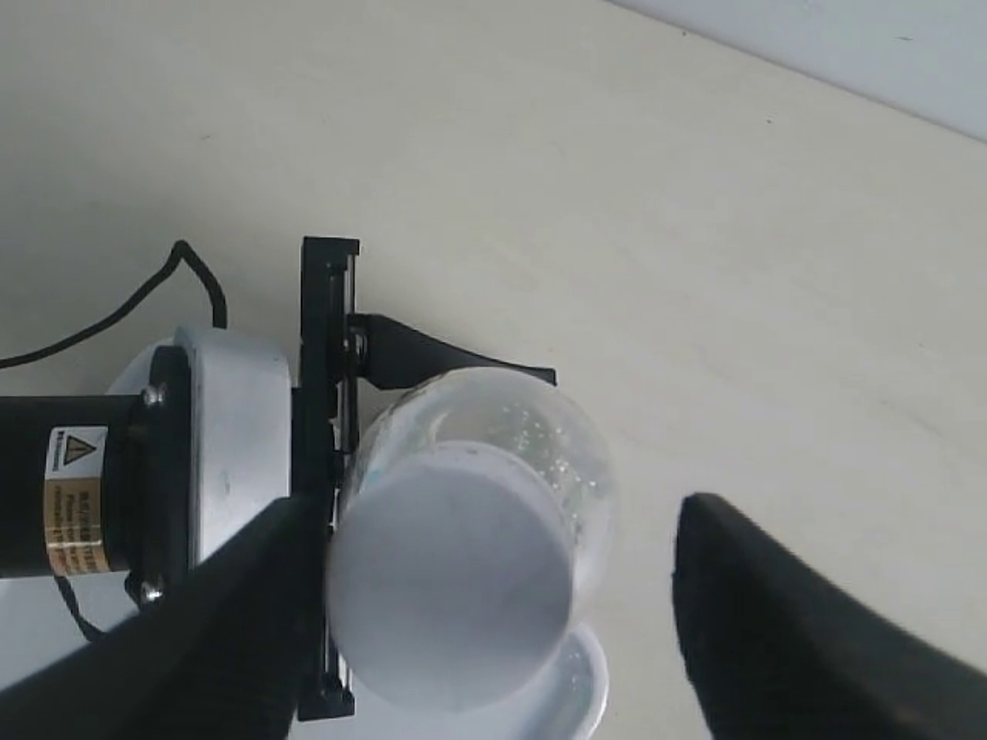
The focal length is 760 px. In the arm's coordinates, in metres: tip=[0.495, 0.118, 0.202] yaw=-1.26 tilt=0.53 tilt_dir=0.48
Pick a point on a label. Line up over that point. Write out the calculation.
Label: at (77, 447)
Where the gripper would land: (500, 554)
Error right in the picture ≈ -0.126 m
Error up in the picture ≈ 0.017 m
Picture right, in the arm's axes = (cos(yaw), sin(yaw)) = (cos(-1.26), sin(-1.26)) = (0.306, -0.952)
Picture up, in the arm's axes = (-sin(yaw), cos(yaw)) = (0.952, 0.306)
Move = error right · picture right + error up · picture up = -0.126 · (0.306, -0.952) + 0.017 · (0.952, 0.306) = (-0.022, 0.125) m
Target = tip + move = (0.495, 0.118) + (-0.022, 0.125) = (0.473, 0.243) m
Length of the move = √((-0.022)² + 0.125²) = 0.127 m
Lined up already (within 0.02 m)? 0.127 ≥ 0.02, so no
